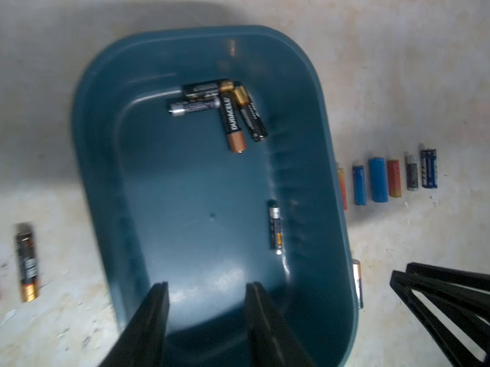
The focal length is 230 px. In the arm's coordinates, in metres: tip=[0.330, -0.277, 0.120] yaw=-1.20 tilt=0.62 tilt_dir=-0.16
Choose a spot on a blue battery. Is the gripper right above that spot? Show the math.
Blue battery: at (377, 162)
Going straight down, the gripper lands at: (172, 236)
Gap right in the picture ≈ 0.227 m
Gap up in the picture ≈ 0.060 m
Picture right, in the arm's axes = (cos(yaw), sin(yaw)) = (cos(-1.20), sin(-1.20)) = (0.362, -0.932)
Picture up, in the arm's axes = (-sin(yaw), cos(yaw)) = (0.932, 0.362)
Move = gap right × picture right + gap up × picture up = 0.227 × (0.362, -0.932) + 0.060 × (0.932, 0.362) = (0.138, -0.190) m
Goal = tip + move = (0.330, -0.277) + (0.138, -0.190) = (0.468, -0.467) m
Distance to move = √(0.138² + (-0.190)²) = 0.235 m
Lined up (within 0.02 m)? 0.235 ≥ 0.02, so no
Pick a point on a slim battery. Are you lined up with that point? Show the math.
Slim battery: at (228, 113)
Going straight down, the gripper lands at: (172, 236)
Gap right in the picture ≈ 0.047 m
Gap up in the picture ≈ 0.098 m
Picture right, in the arm's axes = (cos(yaw), sin(yaw)) = (cos(-1.20), sin(-1.20)) = (0.362, -0.932)
Picture up, in the arm's axes = (-sin(yaw), cos(yaw)) = (0.932, 0.362)
Move = gap right × picture right + gap up × picture up = 0.047 × (0.362, -0.932) + 0.098 × (0.932, 0.362) = (0.108, -0.008) m
Goal = tip + move = (0.330, -0.277) + (0.108, -0.008) = (0.438, -0.285) m
Distance to move = √(0.108² + (-0.008)²) = 0.108 m
Lined up (within 0.02 m)? 0.108 ≥ 0.02, so no
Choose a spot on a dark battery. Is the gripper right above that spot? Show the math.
Dark battery: at (28, 264)
Going straight down, the gripper lands at: (172, 236)
Gap right in the picture ≈ -0.098 m
Gap up in the picture ≈ -0.008 m
Picture right, in the arm's axes = (cos(yaw), sin(yaw)) = (cos(-1.20), sin(-1.20)) = (0.362, -0.932)
Picture up, in the arm's axes = (-sin(yaw), cos(yaw)) = (0.932, 0.362)
Move = gap right × picture right + gap up × picture up = -0.098 × (0.362, -0.932) + (-0.008) × (0.932, 0.362) = (-0.043, 0.088) m
Goal = tip + move = (0.330, -0.277) + (-0.043, 0.088) = (0.287, -0.189) m
Distance to move = √((-0.043)² + 0.088²) = 0.098 m
Lined up (within 0.02 m)? 0.098 ≥ 0.02, so no
